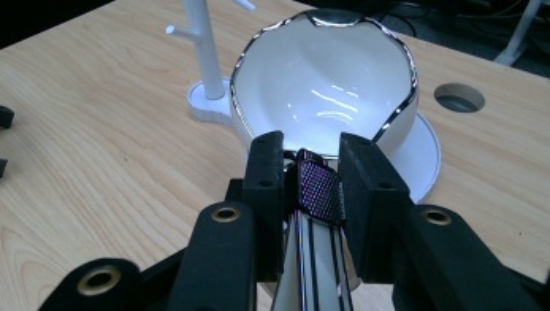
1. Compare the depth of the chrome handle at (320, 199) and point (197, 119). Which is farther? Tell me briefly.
Point (197, 119) is further away.
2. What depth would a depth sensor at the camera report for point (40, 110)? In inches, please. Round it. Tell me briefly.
Depth: 15in.
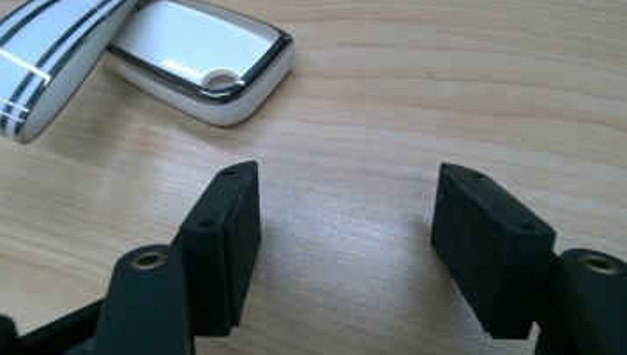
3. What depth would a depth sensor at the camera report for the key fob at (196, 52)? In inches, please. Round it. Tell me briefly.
Depth: 5in.
